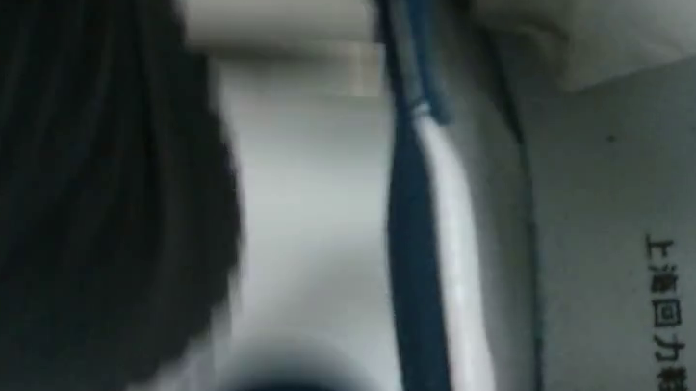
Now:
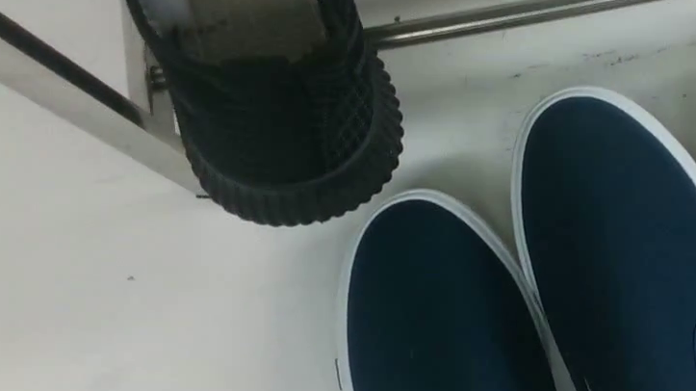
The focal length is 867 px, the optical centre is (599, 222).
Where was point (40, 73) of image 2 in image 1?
out of view
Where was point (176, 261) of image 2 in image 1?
out of view
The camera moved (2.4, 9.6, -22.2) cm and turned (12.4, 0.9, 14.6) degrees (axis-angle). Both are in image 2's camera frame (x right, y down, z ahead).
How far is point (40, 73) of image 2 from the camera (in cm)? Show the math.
Match in image 1: out of view, so can't triangulate
Depth ≈ 29.5 cm
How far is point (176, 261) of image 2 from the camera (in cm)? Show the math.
Match in image 1: out of view, so can't triangulate
Depth ≈ 44.7 cm
